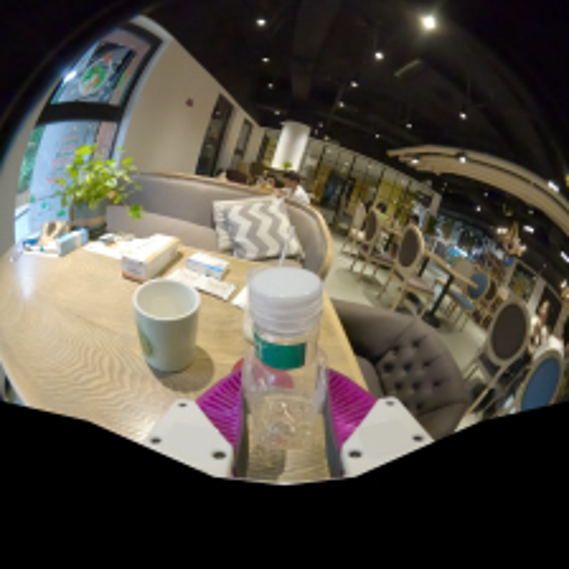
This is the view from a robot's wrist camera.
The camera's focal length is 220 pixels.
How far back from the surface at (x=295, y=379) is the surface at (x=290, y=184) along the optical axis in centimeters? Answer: 258.1 centimeters.
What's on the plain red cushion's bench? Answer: The cushion on the bench isn't plain red; it has a grey and white zigzag pattern.
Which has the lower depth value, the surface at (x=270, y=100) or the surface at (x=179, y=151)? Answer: The surface at (x=179, y=151).
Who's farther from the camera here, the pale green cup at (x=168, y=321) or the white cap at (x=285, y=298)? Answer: The pale green cup.
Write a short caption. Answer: A robot gripper reaches for a bottle in a café-style seating area.
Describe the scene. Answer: A gripper with magenta pads is at a clear bottle by a wooden table in what looks like a café. A pale cup, some small boxes and a leafy plant are on the table, with a cushioned bench behind it. More chairs and tables stand to the right under a dark ceiling with small lights.
